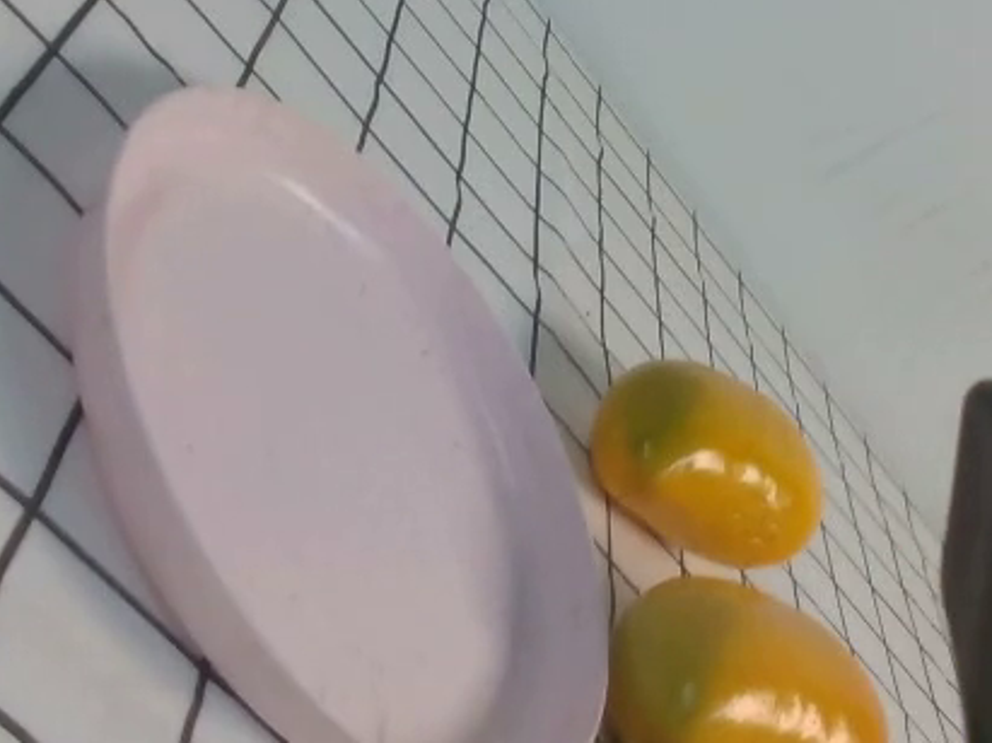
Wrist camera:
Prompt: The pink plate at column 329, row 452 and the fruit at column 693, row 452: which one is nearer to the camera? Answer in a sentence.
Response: Of the pink plate at column 329, row 452 and the fruit at column 693, row 452, the one in front from the camera's view is the pink plate.

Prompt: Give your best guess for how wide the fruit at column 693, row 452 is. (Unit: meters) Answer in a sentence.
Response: The true width of the fruit at column 693, row 452 is 0.056 m.

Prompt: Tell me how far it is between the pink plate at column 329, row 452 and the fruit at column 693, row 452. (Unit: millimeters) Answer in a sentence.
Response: The distance of the pink plate at column 329, row 452 from the fruit at column 693, row 452 is about 153 mm.

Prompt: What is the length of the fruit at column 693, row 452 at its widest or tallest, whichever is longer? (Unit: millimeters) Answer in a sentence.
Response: The true length of the fruit at column 693, row 452, not its pixel size, is 84 mm.

